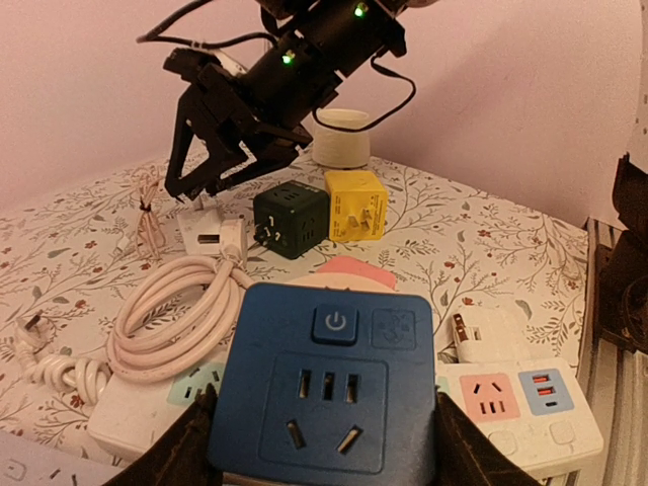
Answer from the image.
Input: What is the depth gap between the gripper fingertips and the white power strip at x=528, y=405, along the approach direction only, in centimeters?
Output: 4.2
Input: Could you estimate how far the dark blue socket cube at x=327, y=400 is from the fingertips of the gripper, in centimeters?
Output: 1.4
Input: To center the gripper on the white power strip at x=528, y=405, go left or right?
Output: right
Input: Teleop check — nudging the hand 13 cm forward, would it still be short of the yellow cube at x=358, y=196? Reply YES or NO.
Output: YES
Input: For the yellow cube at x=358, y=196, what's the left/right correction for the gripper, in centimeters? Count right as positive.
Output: 3.7
